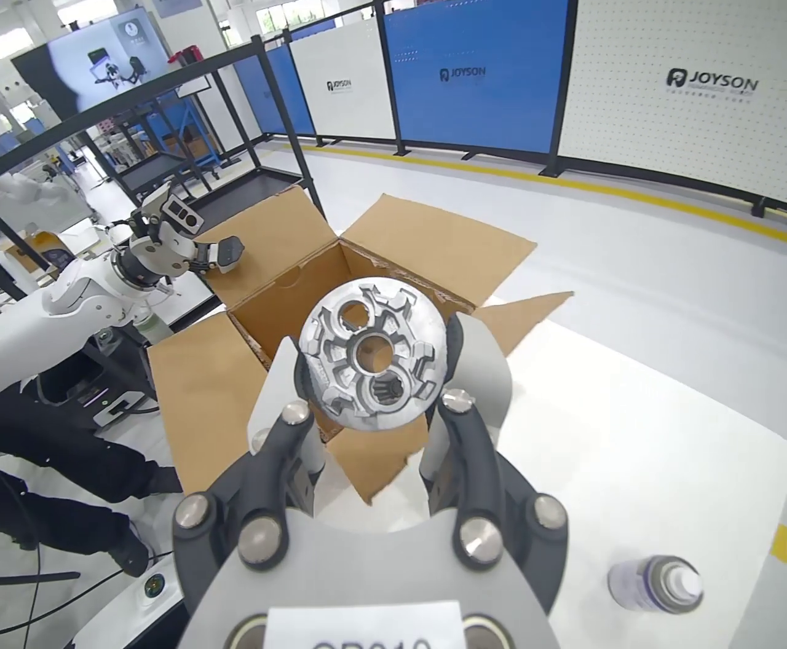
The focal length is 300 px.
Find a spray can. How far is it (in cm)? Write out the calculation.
Position in the image: (660, 582)
Opposite edges: (655, 555), (655, 611)
Span in pixels = 611 - 555 = 56 px
Actual span ≈ 4.3 cm
Distance = focal length × actual span / span in pixels = 300 × 4.3 / 56 = 23.0 cm
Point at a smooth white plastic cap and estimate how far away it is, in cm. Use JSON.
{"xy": [684, 582], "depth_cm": 19.8}
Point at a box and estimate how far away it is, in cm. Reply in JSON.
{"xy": [209, 370], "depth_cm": 36.1}
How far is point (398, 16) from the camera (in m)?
2.08
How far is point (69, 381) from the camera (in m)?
1.08
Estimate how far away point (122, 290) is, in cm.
40.1
